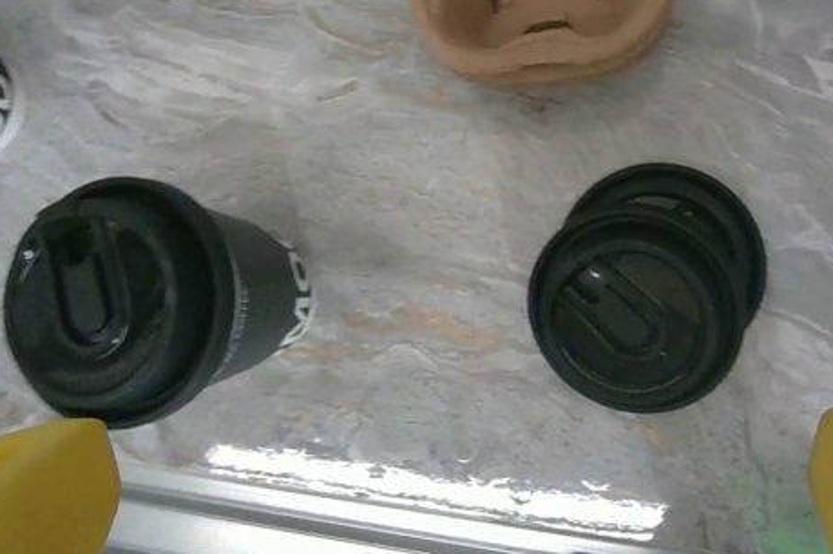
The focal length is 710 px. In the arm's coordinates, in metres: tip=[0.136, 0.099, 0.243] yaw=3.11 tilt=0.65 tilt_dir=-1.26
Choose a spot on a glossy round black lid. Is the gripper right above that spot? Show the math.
Glossy round black lid: at (111, 279)
Spot straight below the gripper: (586, 345)
Gap right in the picture ≈ -0.149 m
Gap up in the picture ≈ 0.028 m
Picture right, in the arm's axes = (cos(yaw), sin(yaw)) = (cos(3.11), sin(3.11)) = (-1.000, 0.032)
Picture up, in the arm's axes = (-sin(yaw), cos(yaw)) = (-0.032, -1.000)
Move = gap right × picture right + gap up × picture up = -0.149 × (-1.000, 0.032) + 0.028 × (-0.032, -1.000) = (0.148, -0.033) m
Goal = tip + move = (0.136, 0.099) + (0.148, -0.033) = (0.284, 0.066) m
Distance to move = √(0.148² + (-0.033)²) = 0.152 m
Lined up (within 0.02 m)? 0.152 ≥ 0.02, so no
